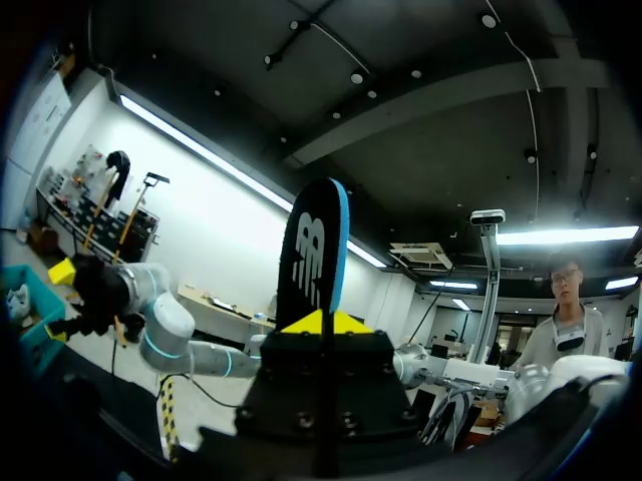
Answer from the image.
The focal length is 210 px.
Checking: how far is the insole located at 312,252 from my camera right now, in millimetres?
156mm
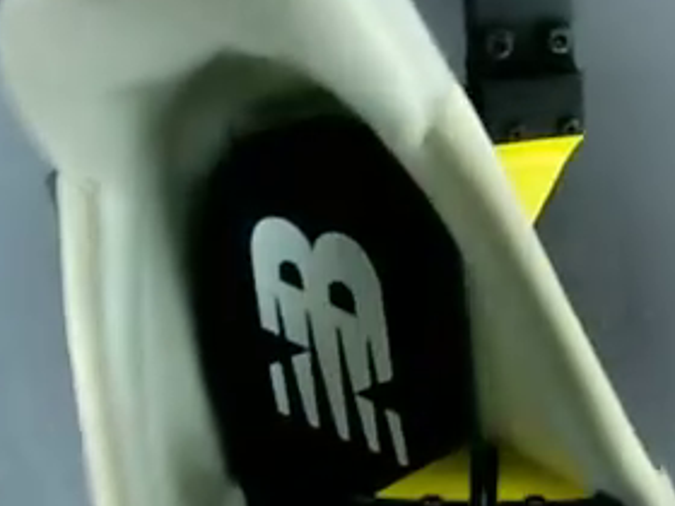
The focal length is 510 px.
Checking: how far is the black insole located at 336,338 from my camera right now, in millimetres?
109mm
